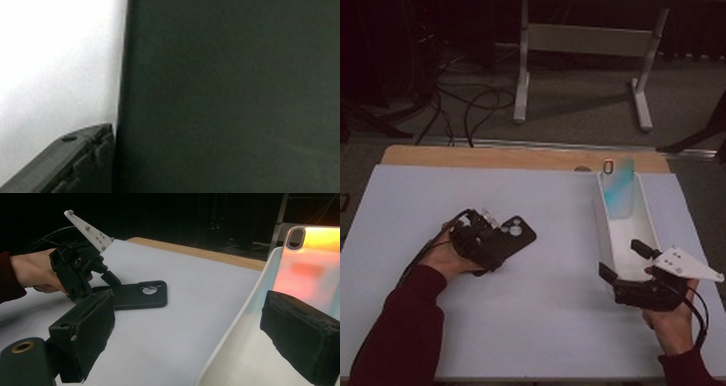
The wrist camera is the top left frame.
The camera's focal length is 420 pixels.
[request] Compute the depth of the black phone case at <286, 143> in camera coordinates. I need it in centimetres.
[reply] 8.2 cm
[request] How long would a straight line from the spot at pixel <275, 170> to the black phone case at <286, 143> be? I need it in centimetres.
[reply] 0.6 cm
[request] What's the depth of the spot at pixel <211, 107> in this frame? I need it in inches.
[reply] 3.4 in
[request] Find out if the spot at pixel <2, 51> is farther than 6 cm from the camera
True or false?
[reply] true
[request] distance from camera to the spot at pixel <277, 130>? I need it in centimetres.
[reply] 8.2 cm
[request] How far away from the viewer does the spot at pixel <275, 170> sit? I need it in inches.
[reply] 3.2 in
